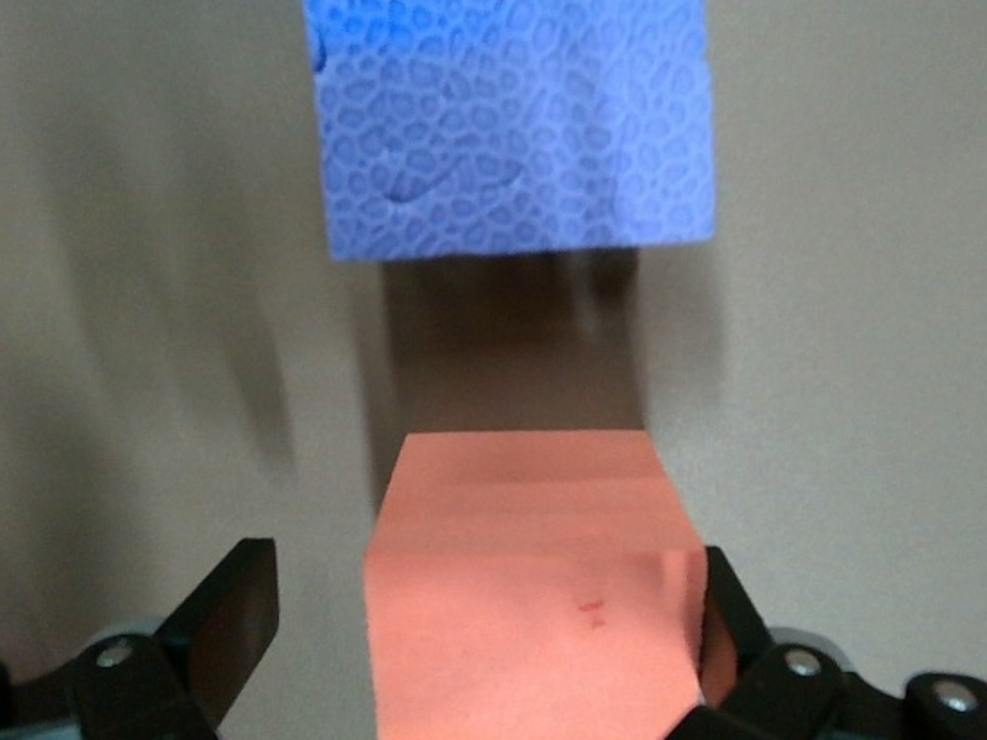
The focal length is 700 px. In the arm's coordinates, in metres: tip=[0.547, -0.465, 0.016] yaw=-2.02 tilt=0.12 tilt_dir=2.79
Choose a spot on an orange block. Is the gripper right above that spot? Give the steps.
Orange block: at (530, 599)
Spot straight below the gripper: (482, 580)
Offset right in the picture ≈ 0.011 m
Offset up in the picture ≈ 0.019 m, after correcting for the viewing angle (in raw pixels, the point is below the landing spot)
Picture right, in the arm's axes = (cos(yaw), sin(yaw)) = (cos(-2.02), sin(-2.02)) = (-0.434, -0.901)
Picture up, in the arm's axes = (-sin(yaw), cos(yaw)) = (0.901, -0.434)
Move = offset right · picture right + offset up · picture up = 0.011 · (-0.434, -0.901) + 0.019 · (0.901, -0.434) = (0.012, -0.018) m
Goal = tip + move = (0.547, -0.465) + (0.012, -0.018) = (0.559, -0.483) m
Length of the move = √(0.012² + (-0.018)²) = 0.022 m
Lined up (within 0.02 m)? 0.022 ≥ 0.02, so no
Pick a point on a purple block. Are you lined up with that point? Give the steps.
Purple block: at (512, 61)
Spot straight below the gripper: (482, 580)
Offset right in the picture ≈ 0.010 m
Offset up in the picture ≈ 0.110 m
Picture right, in the arm's axes = (cos(yaw), sin(yaw)) = (cos(-2.02), sin(-2.02)) = (-0.434, -0.901)
Picture up, in the arm's axes = (-sin(yaw), cos(yaw)) = (0.901, -0.434)
Move = offset right · picture right + offset up · picture up = 0.010 · (-0.434, -0.901) + 0.110 · (0.901, -0.434) = (0.095, -0.057) m
Goal = tip + move = (0.547, -0.465) + (0.095, -0.057) = (0.642, -0.522) m
Length of the move = √(0.095² + (-0.057)²) = 0.111 m
Lined up (within 0.02 m)? 0.111 ≥ 0.02, so no
